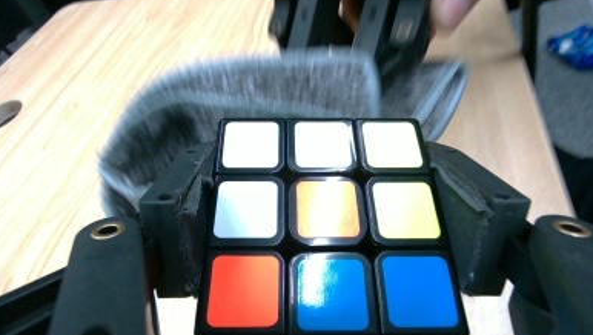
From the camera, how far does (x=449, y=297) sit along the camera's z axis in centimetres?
7.2

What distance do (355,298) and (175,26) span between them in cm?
42.5

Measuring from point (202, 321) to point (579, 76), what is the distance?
4.709 ft

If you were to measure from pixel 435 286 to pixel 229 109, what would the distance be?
0.286 ft

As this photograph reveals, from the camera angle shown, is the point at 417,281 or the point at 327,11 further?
the point at 327,11

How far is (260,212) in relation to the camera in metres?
0.083

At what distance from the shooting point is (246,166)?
0.091m

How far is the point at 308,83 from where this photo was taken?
122mm

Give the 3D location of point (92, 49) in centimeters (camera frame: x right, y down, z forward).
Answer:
(-25.7, -14.8, 41.9)

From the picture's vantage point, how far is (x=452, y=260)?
0.077m

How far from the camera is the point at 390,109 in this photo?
0.475 feet

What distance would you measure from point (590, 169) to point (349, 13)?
25.9 cm

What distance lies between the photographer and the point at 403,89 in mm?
144

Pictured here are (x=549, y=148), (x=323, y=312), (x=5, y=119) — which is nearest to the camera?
(x=323, y=312)

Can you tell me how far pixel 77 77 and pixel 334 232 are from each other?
1.377ft

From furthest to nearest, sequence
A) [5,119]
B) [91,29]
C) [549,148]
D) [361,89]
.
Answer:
1. [91,29]
2. [5,119]
3. [549,148]
4. [361,89]

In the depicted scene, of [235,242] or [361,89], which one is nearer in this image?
[235,242]

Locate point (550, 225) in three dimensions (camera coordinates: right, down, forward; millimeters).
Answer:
(51, 12, 66)

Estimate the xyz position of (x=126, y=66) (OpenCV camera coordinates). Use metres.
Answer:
(-0.192, -0.114, 0.377)

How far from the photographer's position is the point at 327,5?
0.515 ft

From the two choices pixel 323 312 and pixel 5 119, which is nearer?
pixel 323 312

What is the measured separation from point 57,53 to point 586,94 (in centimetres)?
136.8

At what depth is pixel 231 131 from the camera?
3.81 inches
